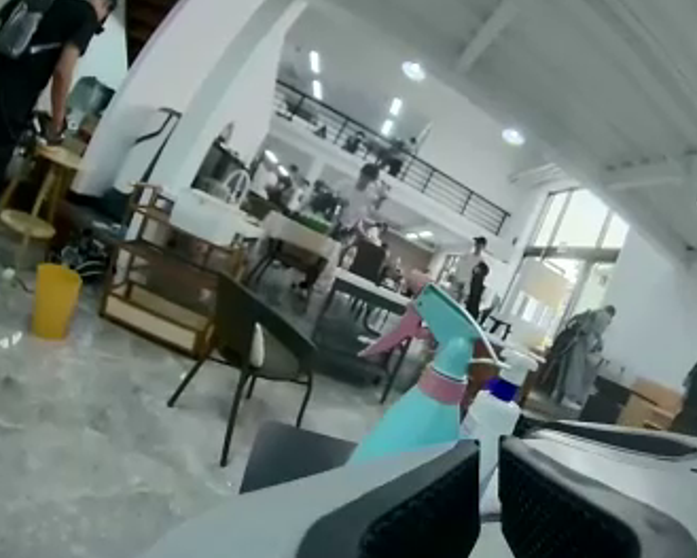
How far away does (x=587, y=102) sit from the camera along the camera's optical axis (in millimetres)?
1921

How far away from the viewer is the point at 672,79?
1.159 m

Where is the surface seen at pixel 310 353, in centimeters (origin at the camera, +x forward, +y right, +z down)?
(132.5, -15.8, 29.3)

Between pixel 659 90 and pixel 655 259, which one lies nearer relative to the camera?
pixel 659 90

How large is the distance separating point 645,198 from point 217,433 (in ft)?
13.997

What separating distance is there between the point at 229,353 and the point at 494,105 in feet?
8.883

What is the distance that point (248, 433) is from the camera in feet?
5.009

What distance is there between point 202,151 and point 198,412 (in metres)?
1.911

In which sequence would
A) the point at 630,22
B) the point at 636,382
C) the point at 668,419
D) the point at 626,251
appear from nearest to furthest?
1. the point at 630,22
2. the point at 668,419
3. the point at 636,382
4. the point at 626,251

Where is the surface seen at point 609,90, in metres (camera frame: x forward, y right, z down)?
(1.652, 1.817, -1.500)

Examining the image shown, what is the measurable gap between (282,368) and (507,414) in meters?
1.224

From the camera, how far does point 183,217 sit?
1.863 metres

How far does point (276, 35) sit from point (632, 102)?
9.523 ft

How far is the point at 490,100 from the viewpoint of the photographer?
240.6 centimetres

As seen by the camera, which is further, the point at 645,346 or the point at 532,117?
the point at 645,346

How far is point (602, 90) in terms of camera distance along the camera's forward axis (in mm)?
1693

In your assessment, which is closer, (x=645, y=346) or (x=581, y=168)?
(x=581, y=168)

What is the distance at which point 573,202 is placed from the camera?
404.2cm

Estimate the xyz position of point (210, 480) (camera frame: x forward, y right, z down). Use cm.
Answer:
(116.0, -56.9, 73.7)

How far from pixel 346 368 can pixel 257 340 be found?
1450mm

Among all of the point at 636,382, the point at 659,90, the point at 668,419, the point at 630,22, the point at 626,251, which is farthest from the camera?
the point at 626,251

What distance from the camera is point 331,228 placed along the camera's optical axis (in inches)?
115.97

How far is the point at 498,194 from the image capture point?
15.678 ft
